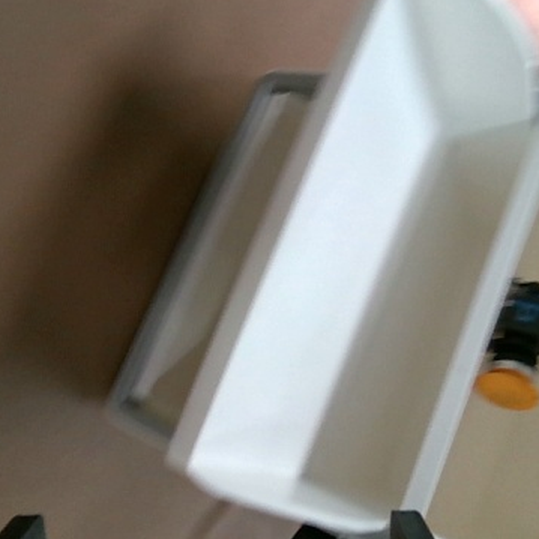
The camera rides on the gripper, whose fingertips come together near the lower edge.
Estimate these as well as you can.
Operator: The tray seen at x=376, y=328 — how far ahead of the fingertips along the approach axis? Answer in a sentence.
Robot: Counting only the direction the gripper points, the tray seen at x=376, y=328 is ahead of the jaw tips by 19.6 centimeters.
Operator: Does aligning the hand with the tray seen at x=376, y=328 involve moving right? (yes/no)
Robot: yes
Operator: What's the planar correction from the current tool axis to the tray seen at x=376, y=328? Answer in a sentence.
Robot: The sideways and vertical offset from the gripper's axis to the tray seen at x=376, y=328 is 8.2 centimeters right and 3.1 centimeters up.
